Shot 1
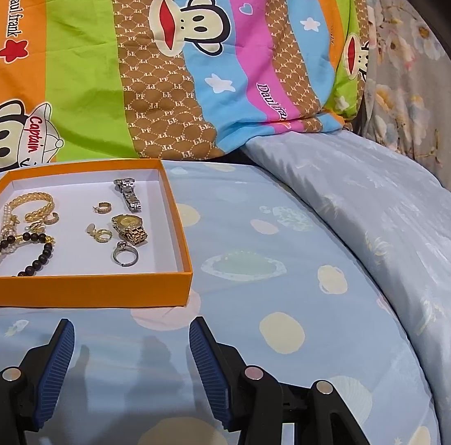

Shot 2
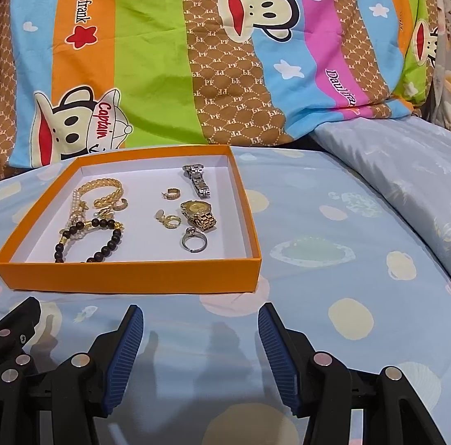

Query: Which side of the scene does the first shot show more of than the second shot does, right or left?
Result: Right.
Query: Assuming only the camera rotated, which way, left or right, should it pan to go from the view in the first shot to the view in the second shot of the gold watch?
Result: Left.
